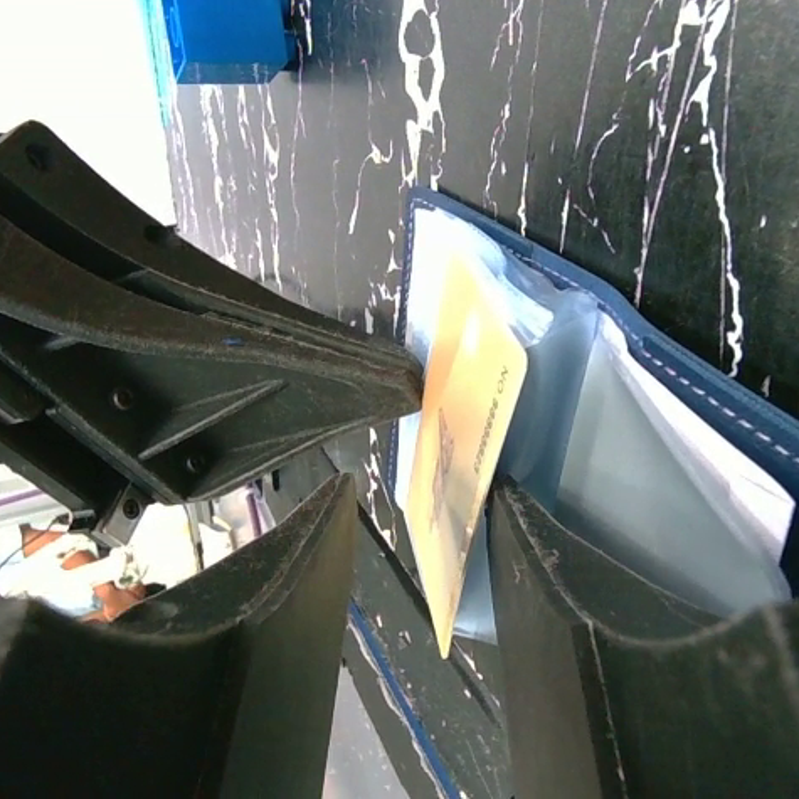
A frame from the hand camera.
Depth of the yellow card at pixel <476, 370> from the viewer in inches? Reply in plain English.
It's about 5.5 in away.
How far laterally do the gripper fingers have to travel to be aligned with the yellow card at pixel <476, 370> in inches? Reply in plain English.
0.5 in right, approximately.
